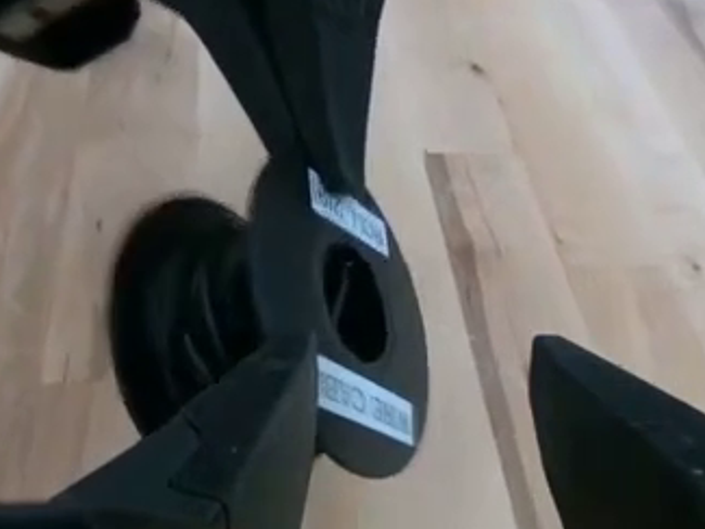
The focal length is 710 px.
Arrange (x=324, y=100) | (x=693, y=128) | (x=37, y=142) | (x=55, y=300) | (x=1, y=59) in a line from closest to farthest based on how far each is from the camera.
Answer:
(x=324, y=100) → (x=55, y=300) → (x=37, y=142) → (x=1, y=59) → (x=693, y=128)

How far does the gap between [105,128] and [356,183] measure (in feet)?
0.53

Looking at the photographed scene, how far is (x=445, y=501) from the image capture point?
0.665 ft

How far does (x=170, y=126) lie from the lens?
27.2 centimetres

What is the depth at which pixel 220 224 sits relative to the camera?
5.71 inches

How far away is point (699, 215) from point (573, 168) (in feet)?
0.18

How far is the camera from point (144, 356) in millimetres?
127

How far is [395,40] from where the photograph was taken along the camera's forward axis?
1.087 ft

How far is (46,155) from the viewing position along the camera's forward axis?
253 mm

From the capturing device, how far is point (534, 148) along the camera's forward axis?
301 mm

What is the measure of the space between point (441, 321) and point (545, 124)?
0.404 feet

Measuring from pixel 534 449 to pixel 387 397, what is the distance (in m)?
0.10

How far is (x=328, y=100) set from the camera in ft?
0.44

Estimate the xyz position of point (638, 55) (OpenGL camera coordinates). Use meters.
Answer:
(0.149, 0.109, -0.359)

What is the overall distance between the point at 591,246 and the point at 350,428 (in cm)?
18.1

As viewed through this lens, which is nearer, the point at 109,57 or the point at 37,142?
the point at 37,142

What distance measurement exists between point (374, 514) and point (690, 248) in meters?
0.17

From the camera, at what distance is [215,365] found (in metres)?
0.12

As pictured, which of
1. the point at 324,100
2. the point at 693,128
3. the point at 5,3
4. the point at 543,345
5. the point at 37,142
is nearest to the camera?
the point at 543,345

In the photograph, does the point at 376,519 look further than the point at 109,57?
No

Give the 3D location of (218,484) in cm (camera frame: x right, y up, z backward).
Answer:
(-1.2, -1.9, -6.2)

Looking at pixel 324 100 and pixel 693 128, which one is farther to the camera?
pixel 693 128

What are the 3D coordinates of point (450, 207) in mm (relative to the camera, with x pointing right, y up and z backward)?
(38, 22, -272)
